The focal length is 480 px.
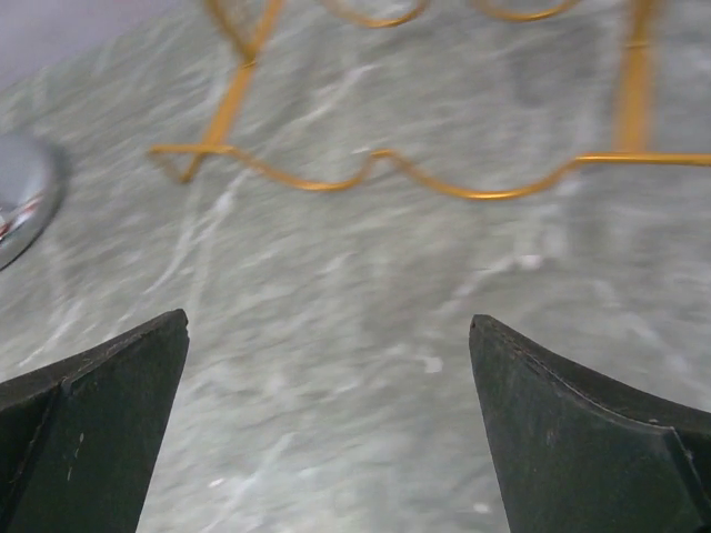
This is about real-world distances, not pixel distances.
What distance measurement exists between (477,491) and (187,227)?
248 millimetres

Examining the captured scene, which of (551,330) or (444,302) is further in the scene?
(444,302)

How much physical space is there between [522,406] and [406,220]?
19.3 cm

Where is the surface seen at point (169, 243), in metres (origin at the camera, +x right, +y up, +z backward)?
(-0.131, 0.016, -0.336)

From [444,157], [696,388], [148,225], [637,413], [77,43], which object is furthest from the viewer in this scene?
[77,43]

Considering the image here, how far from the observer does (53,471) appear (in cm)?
8.2

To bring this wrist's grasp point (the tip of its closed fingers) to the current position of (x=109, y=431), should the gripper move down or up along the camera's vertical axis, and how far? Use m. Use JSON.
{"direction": "down", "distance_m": 0.017}

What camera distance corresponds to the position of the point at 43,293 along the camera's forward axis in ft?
1.15

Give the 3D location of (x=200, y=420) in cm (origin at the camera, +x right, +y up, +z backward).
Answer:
(-8.7, -8.7, -26.9)

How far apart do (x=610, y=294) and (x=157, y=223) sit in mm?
295

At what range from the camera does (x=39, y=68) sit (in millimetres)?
503

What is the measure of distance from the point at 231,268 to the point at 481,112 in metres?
0.19

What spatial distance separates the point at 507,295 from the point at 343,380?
96 mm

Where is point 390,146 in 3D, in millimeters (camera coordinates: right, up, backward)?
(23, 80, -319)

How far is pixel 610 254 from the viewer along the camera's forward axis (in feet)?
0.81

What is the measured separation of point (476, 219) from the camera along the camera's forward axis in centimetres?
27.7

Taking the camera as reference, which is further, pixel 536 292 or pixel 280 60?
pixel 280 60

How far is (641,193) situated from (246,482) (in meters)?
0.26

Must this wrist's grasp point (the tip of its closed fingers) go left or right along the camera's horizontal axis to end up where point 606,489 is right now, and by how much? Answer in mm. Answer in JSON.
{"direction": "right", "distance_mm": 47}

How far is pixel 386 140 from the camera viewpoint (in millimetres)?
322

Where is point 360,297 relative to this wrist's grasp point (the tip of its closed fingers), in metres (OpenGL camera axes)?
(0.012, 0.001, -0.126)

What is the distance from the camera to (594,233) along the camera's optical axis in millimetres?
253

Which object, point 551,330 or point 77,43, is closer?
point 551,330

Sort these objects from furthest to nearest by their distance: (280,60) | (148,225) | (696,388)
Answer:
(280,60) → (148,225) → (696,388)

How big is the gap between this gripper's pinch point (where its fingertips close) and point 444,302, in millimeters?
124

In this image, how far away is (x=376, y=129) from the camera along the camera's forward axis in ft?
1.08

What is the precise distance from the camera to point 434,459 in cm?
22.6
